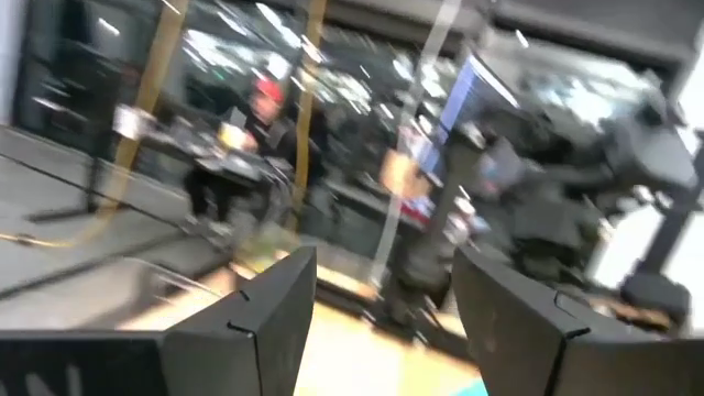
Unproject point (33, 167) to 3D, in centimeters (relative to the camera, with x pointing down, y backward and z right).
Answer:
(-30.5, -316.7, -289.2)

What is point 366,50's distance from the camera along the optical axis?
291.3 cm

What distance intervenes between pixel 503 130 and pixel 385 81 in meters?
2.643

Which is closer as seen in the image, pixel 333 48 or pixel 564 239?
pixel 564 239

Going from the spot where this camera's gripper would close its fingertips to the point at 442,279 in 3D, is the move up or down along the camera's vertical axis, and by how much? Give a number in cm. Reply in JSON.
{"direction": "down", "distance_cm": 12.9}

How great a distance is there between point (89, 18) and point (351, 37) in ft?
8.409

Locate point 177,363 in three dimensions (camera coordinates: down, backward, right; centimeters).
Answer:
(1.6, -3.6, -1.8)

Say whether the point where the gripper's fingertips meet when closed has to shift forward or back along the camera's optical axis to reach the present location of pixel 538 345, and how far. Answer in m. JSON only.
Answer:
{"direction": "back", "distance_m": 0.046}

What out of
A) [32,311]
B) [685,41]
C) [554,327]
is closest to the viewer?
[554,327]

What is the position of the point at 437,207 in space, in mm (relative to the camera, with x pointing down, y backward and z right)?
(10, -656, 151)

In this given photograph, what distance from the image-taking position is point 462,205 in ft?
2.139

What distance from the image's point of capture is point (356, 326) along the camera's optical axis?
671 mm

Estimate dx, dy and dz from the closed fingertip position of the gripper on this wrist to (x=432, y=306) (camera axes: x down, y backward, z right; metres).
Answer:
(0.189, -0.598, 0.145)

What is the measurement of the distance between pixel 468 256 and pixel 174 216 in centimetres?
334.5

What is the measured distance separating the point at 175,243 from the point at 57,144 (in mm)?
2148

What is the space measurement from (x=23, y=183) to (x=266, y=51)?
88.86 inches

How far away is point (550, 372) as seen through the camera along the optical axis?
61mm

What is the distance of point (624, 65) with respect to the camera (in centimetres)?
267.9

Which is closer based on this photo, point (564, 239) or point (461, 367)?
point (564, 239)

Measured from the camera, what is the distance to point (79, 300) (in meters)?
1.811

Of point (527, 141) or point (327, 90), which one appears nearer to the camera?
point (527, 141)

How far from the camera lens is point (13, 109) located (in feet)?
11.961

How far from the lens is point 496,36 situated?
287.9 centimetres

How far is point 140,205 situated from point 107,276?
113.8cm

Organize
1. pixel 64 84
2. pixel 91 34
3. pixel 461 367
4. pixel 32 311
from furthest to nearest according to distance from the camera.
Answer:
pixel 91 34
pixel 64 84
pixel 32 311
pixel 461 367

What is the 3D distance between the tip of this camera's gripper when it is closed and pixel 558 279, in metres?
0.260

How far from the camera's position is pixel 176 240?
2.754m
